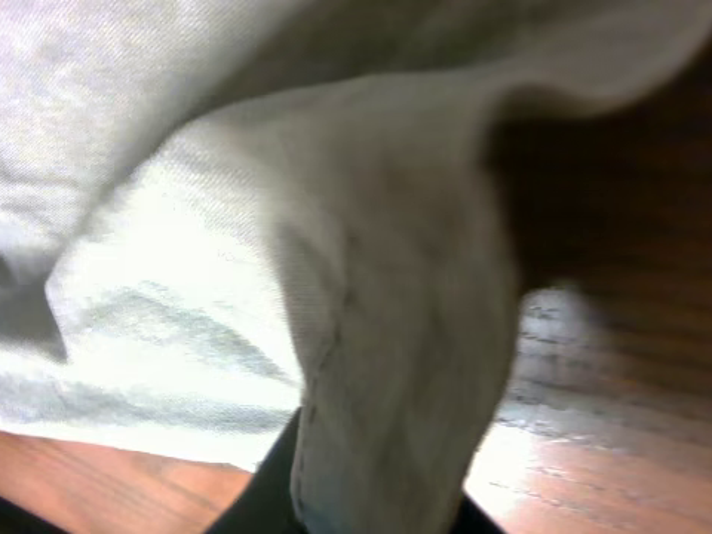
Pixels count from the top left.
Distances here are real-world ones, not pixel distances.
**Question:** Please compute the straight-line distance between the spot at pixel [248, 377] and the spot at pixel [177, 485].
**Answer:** 9.1 cm

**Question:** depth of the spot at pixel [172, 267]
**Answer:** 12.7 cm

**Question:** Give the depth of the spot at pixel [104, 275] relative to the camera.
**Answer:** 13.9 cm

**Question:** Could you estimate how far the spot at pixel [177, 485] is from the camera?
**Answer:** 19.4 cm

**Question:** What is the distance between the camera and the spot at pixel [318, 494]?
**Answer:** 6.8 cm

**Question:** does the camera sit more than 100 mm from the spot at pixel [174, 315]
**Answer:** yes

